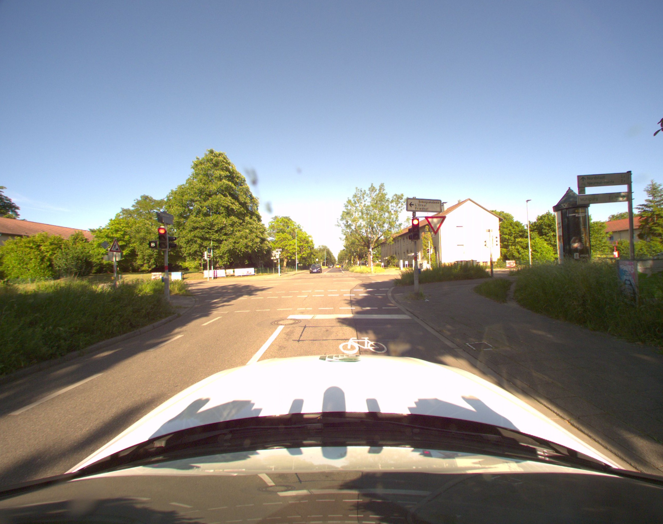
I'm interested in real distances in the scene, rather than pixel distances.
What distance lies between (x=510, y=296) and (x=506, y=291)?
3.00 ft

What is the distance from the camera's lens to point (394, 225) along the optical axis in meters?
40.3

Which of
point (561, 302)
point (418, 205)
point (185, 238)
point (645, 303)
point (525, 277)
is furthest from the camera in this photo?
point (185, 238)

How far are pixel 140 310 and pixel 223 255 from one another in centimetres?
2631

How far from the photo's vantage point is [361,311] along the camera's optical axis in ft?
24.3

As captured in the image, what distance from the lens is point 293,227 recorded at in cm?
5499

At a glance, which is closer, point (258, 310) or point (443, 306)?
point (443, 306)

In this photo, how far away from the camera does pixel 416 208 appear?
32.0 feet

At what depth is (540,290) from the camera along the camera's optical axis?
6593 mm

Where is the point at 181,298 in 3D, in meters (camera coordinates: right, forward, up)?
(-7.78, 12.52, -1.88)

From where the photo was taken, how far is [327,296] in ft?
36.0

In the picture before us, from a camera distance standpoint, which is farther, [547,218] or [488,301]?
[547,218]

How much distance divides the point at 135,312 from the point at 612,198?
11287 mm

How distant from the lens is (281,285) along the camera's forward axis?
17.9 metres

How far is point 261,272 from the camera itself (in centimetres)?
3534

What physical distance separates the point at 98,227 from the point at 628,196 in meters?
45.1

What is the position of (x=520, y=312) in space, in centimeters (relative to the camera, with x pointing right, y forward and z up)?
(476, 641, -132)

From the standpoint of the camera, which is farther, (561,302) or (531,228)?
(531,228)

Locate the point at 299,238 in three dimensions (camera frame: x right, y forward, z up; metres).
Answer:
(-7.80, 52.85, 4.65)

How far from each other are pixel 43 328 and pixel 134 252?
38.8 meters

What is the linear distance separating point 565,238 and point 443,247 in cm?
2092

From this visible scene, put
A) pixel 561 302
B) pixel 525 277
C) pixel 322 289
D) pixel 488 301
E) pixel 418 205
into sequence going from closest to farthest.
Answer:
1. pixel 561 302
2. pixel 525 277
3. pixel 488 301
4. pixel 418 205
5. pixel 322 289

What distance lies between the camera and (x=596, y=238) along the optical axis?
33.2 metres
